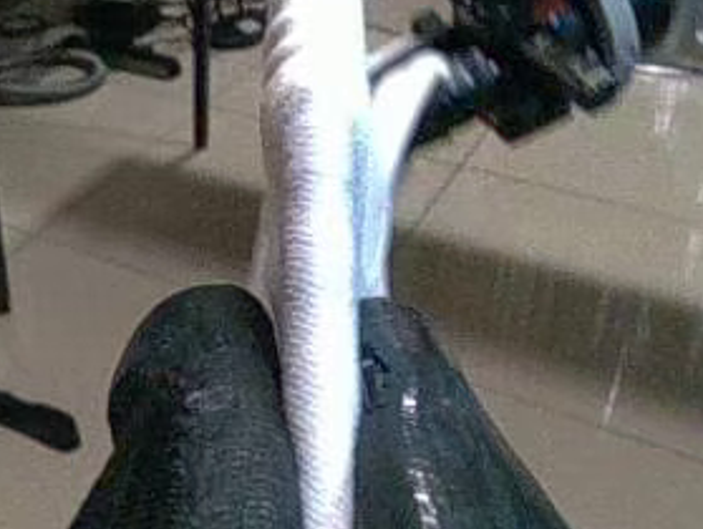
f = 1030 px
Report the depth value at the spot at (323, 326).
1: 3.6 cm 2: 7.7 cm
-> 2
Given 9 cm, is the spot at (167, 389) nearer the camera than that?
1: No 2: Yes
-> 2
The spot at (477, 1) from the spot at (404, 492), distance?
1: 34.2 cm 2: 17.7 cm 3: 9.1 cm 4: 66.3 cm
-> 1
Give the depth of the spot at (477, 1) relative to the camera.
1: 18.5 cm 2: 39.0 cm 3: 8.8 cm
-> 2
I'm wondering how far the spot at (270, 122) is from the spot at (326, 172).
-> 1.1 cm.
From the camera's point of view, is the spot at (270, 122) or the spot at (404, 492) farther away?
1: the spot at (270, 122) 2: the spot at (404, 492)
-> 1
